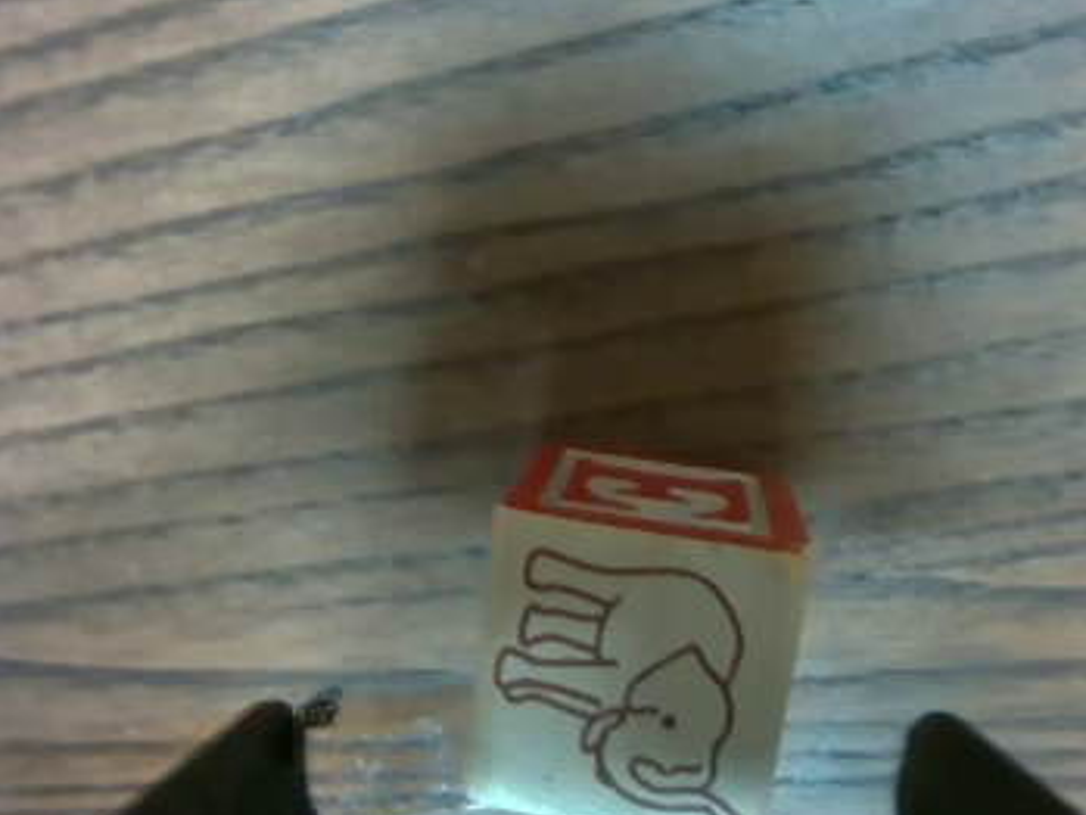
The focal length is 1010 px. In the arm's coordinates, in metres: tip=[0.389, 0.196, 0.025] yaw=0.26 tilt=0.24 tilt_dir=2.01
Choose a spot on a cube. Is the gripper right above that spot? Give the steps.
Cube: at (651, 558)
Spot straight below the gripper: (630, 758)
Offset right in the image ≈ 0.001 m
Offset up in the image ≈ 0.019 m
Image right, in the arm's axes = (cos(yaw), sin(yaw)) = (cos(0.26), sin(0.26)) = (0.966, 0.257)
Image up, in the arm's axes = (-sin(yaw), cos(yaw)) = (-0.257, 0.966)
Move = offset right × image right + offset up × image up = 0.001 × (0.966, 0.257) + 0.019 × (-0.257, 0.966) = (-0.004, 0.019) m
Target = tip + move = (0.389, 0.196) + (-0.004, 0.019) = (0.385, 0.215) m
Distance to move = √((-0.004)² + 0.019²) = 0.019 m
Lined up (within 0.02 m)? 0.019 < 0.02, so yes
